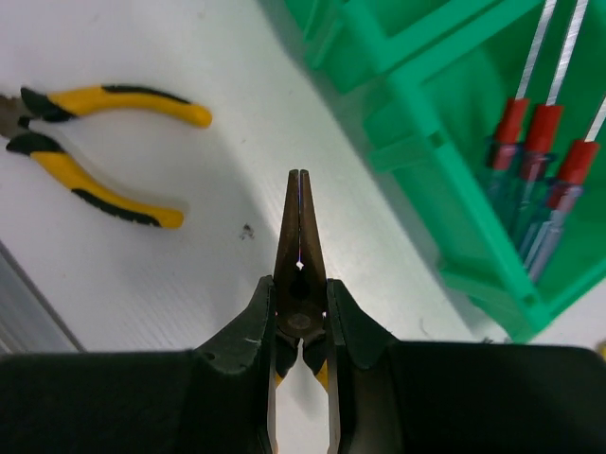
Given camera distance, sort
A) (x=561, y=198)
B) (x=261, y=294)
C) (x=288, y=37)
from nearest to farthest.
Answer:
(x=261, y=294)
(x=561, y=198)
(x=288, y=37)

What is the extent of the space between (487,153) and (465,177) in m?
0.056

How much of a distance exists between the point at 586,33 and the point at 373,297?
18.1 centimetres

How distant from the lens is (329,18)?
163mm

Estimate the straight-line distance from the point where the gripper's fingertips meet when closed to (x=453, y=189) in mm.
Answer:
81

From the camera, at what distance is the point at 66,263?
0.208m

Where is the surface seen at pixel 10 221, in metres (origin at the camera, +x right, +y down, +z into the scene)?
(-0.163, -0.004, 0.202)

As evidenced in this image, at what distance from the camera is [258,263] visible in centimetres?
22.7

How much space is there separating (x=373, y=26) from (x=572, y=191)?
133 millimetres

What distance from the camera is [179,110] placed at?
203mm

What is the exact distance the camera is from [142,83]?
0.211m

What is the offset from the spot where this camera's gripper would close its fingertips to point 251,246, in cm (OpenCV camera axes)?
(-3.2, -1.3, 7.7)

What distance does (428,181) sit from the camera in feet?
0.624

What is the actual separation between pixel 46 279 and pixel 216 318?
9.6 centimetres

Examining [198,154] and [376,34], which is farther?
[198,154]

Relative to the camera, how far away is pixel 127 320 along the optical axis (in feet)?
0.706

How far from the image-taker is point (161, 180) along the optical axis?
0.705 feet

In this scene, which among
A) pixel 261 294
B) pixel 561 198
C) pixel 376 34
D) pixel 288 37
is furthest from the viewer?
pixel 288 37

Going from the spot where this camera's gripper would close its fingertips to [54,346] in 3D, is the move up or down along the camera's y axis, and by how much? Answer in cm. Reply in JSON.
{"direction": "down", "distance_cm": 4.3}

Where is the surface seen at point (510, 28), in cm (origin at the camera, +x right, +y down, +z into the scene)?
(11.8, -11.7, 21.4)

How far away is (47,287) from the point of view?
207 mm

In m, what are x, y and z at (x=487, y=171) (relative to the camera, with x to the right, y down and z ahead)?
(0.102, -0.033, 0.210)

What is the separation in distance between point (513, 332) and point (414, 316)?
0.060 meters

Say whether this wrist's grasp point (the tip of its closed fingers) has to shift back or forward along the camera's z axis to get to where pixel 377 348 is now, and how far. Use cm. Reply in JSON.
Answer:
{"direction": "back", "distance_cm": 6.9}

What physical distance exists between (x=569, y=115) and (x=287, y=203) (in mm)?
195

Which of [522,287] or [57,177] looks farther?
[57,177]
